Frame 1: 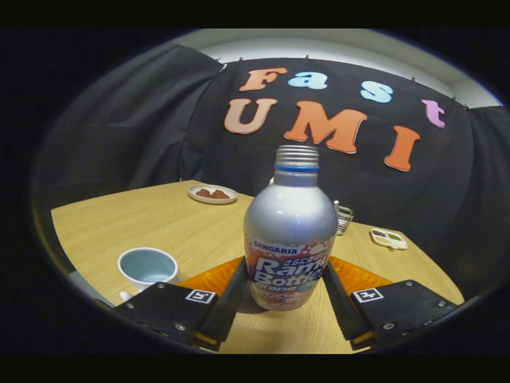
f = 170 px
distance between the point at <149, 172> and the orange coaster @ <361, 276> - 1170 mm.
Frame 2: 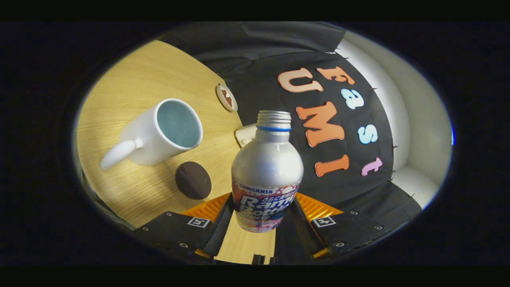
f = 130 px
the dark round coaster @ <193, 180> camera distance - 227 mm.
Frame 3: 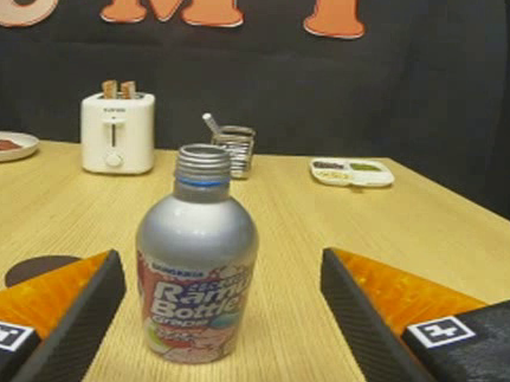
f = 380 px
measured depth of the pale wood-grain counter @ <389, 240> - 459 mm.
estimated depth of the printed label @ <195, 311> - 207 mm.
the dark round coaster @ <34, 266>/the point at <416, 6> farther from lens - The point at <416, 6>.
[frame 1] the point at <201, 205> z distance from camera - 595 mm.
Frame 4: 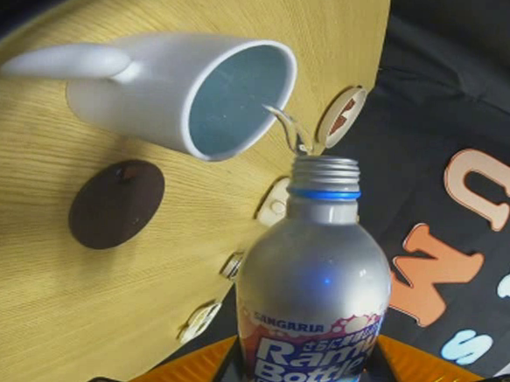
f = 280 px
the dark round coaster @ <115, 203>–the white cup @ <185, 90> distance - 157 mm.
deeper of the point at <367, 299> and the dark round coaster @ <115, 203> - The dark round coaster @ <115, 203>.
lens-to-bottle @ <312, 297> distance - 90 mm.
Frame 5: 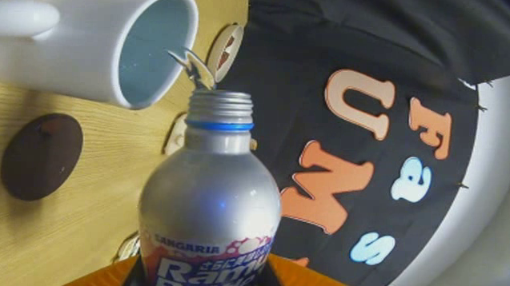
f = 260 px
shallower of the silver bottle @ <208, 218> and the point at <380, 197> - The silver bottle @ <208, 218>.
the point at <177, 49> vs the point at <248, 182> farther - The point at <177, 49>.
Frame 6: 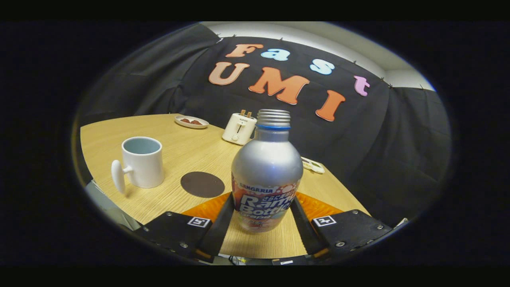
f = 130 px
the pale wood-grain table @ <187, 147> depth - 377 mm.
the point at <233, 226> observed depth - 164 mm.
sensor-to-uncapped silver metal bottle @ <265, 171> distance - 96 mm.
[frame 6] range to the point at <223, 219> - 93 mm.
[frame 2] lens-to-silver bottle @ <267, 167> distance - 97 mm.
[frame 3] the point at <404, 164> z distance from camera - 924 mm.
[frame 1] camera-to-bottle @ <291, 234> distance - 94 mm.
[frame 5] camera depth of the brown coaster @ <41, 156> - 160 mm.
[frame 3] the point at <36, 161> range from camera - 675 mm.
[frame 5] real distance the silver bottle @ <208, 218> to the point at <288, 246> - 834 mm.
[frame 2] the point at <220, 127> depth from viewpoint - 468 mm.
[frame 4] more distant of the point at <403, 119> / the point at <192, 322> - The point at <403, 119>.
